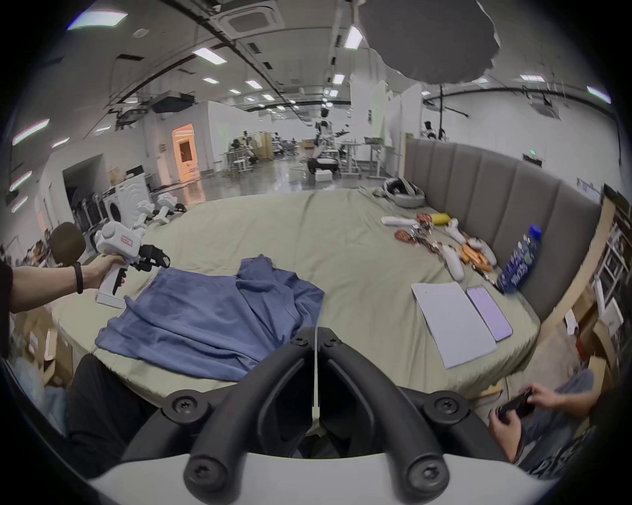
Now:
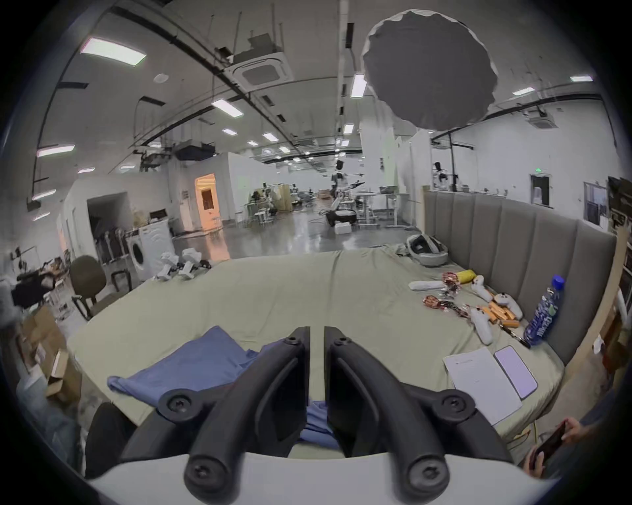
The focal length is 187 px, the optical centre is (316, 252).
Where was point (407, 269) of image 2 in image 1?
[382, 208]
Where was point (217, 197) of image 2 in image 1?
[195, 148]
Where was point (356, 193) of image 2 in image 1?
[340, 142]
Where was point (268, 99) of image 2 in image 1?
[254, 47]
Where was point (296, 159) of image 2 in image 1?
[280, 107]
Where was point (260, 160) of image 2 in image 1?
[242, 108]
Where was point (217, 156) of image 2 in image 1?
[196, 106]
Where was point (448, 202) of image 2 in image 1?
[428, 150]
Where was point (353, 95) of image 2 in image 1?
[347, 46]
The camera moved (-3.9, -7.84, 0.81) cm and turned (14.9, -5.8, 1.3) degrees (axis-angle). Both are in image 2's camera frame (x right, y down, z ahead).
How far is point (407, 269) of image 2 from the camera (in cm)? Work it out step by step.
Same point in image 1: (382, 208)
Lens distortion: too large to triangulate
Estimated depth ≈ 81.8 cm
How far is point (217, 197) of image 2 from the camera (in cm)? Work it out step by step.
Same point in image 1: (195, 148)
Lens distortion: too large to triangulate
Estimated depth ≈ 671.9 cm
